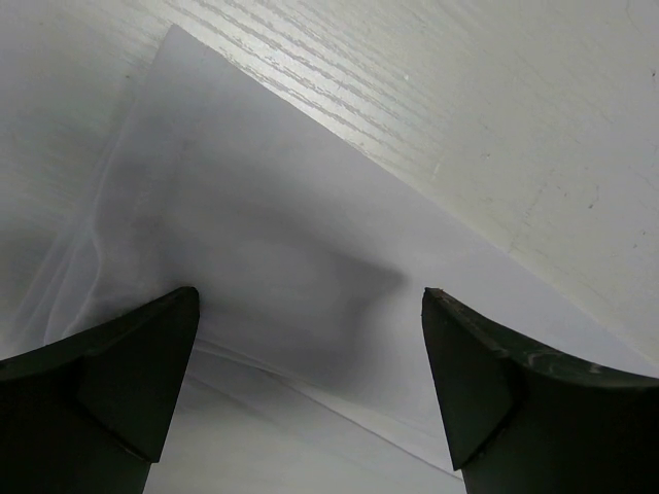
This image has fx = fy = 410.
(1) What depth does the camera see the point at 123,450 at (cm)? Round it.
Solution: ~10 centimeters.
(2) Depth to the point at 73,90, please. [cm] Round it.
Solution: ~12 centimeters.
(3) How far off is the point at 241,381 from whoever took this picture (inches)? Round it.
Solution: ~7 inches.
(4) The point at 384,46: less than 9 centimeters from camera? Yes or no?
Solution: No.
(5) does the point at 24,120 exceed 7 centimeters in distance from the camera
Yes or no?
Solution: Yes.
